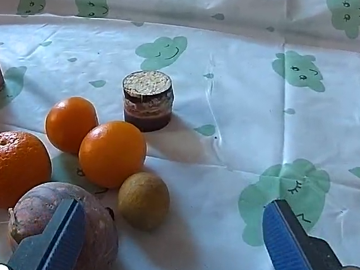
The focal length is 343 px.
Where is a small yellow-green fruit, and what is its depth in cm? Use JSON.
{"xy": [143, 199], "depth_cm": 16.1}
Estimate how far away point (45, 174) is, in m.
0.17
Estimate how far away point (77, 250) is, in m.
0.10
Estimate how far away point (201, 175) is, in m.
0.20
